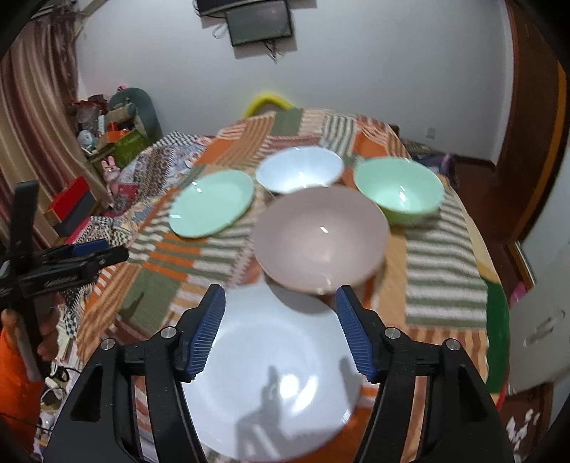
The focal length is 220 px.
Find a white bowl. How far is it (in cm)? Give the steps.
Location: (299, 171)
Endpoints: (255, 176), (343, 160)
Span in the image = sqrt((343 - 255)^2 + (176 - 160)^2) = 89 px
True span: about 13.1 cm
Distance from the camera = focal length * true span / span in the image = 220 * 13.1 / 89 = 32.4 cm
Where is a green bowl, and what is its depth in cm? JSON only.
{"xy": [399, 191], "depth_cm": 29.4}
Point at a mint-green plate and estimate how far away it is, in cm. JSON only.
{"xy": [212, 203], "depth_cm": 37.8}
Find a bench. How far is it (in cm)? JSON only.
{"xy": [445, 249], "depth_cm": 21.2}
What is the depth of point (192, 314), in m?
0.086
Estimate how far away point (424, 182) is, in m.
0.265
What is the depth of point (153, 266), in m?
0.303
